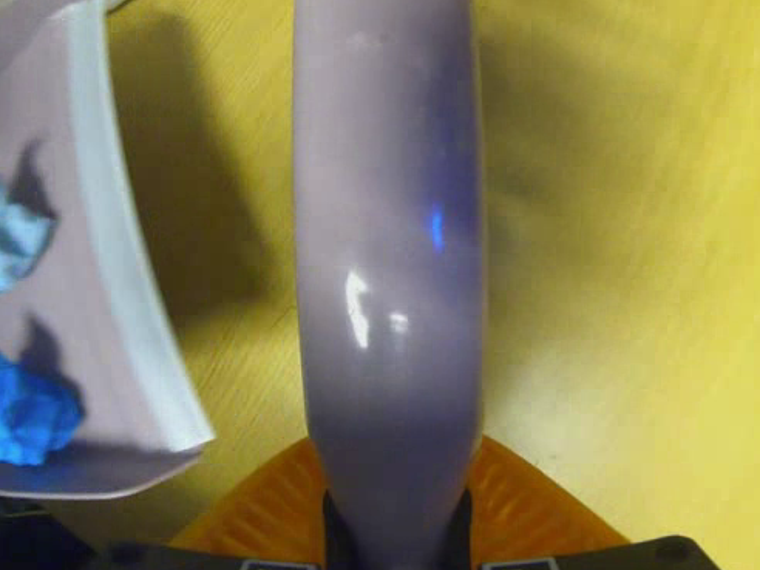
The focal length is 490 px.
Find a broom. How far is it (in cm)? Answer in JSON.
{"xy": [388, 229], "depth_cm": 8.7}
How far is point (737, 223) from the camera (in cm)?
18.3
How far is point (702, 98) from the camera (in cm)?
18.1
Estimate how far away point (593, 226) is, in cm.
18.8
